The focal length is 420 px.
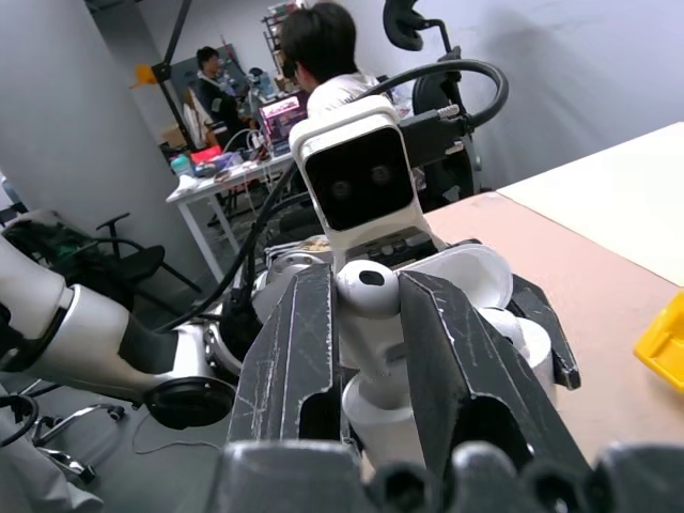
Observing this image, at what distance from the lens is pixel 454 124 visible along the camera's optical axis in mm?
180

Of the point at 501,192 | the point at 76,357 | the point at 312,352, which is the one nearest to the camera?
the point at 312,352

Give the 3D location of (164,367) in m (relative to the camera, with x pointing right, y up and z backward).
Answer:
(-0.124, -0.080, -0.304)

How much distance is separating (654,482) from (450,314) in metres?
0.035

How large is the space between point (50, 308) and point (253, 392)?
0.880ft

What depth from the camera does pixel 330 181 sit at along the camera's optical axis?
6.50 inches

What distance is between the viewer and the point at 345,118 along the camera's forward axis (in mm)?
163

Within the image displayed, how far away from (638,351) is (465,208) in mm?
421

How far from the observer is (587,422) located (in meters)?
0.287

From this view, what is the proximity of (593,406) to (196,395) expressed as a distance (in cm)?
28.4

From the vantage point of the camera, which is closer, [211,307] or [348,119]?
[348,119]

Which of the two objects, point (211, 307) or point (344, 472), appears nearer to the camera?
point (344, 472)

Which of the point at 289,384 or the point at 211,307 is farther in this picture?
the point at 211,307

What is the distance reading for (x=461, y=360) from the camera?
6.5cm

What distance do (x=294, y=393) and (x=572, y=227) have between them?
565 mm

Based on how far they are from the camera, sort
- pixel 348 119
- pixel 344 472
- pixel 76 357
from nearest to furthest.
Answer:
pixel 344 472, pixel 348 119, pixel 76 357

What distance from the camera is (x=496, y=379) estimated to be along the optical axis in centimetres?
6.3

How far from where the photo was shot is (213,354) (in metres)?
0.306

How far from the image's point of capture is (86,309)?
28.0cm

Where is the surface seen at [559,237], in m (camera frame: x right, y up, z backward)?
(0.278, 0.024, -0.522)

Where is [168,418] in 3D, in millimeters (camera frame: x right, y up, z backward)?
(-127, -122, -317)

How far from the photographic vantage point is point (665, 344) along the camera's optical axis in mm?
301

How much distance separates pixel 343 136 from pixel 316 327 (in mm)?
106
